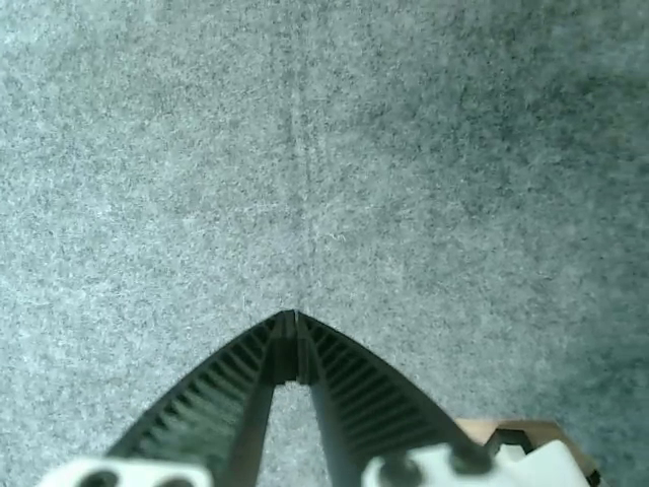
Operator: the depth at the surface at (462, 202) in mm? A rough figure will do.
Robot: 196 millimetres
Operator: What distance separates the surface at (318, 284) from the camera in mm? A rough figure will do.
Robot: 205 millimetres
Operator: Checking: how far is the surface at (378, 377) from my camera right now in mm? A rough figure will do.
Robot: 103 millimetres
